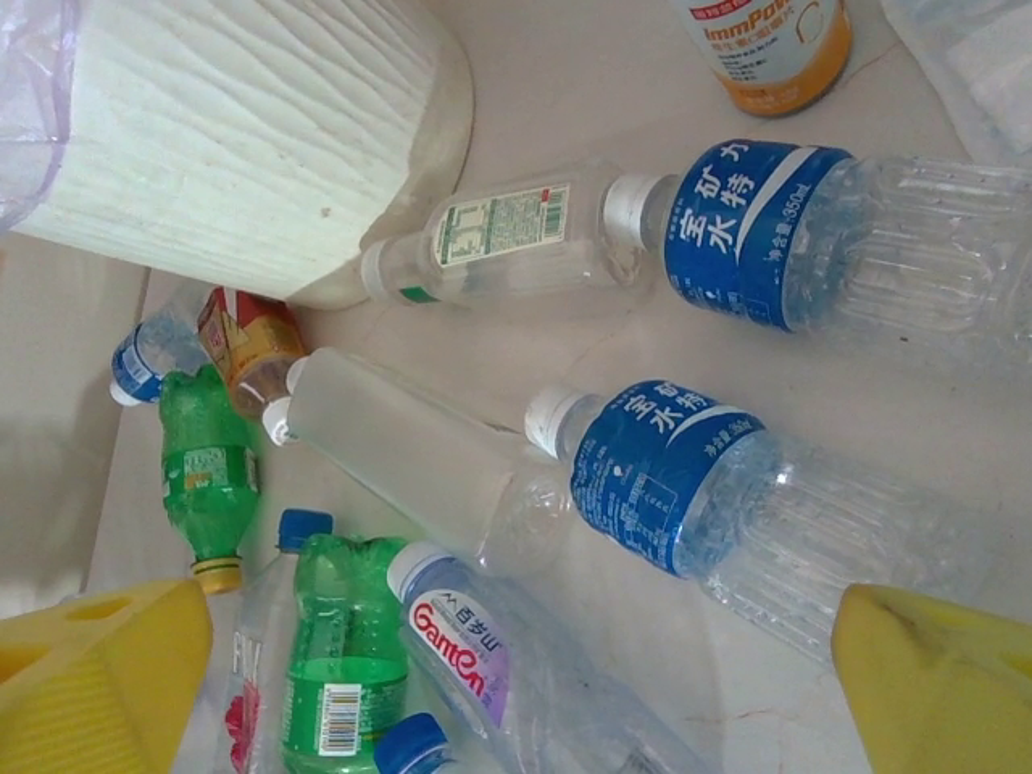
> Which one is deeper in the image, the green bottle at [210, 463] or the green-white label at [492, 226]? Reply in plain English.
The green bottle is more distant.
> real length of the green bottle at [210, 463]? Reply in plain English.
It measures roughly 161 millimetres.
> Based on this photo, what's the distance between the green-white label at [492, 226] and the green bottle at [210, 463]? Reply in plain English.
They're about 278 millimetres apart.
